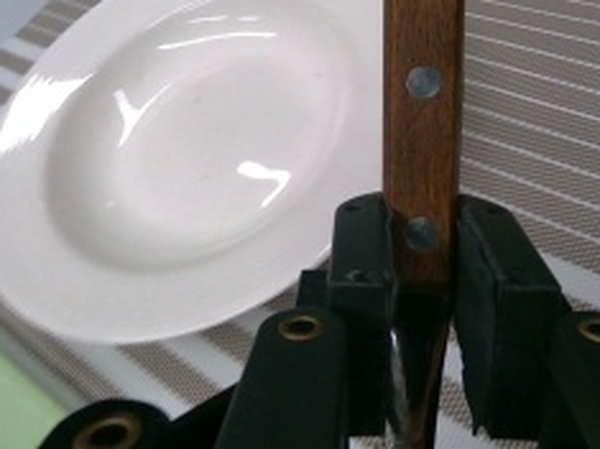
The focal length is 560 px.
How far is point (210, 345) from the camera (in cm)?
22.1
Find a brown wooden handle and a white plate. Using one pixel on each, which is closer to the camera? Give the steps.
Brown wooden handle: pixel (420, 228), depth ≈ 8.7 cm
White plate: pixel (182, 151), depth ≈ 26.9 cm
Comparison: 8.7 < 26.9
Answer: brown wooden handle
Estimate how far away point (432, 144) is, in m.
0.08
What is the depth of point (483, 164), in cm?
23.0
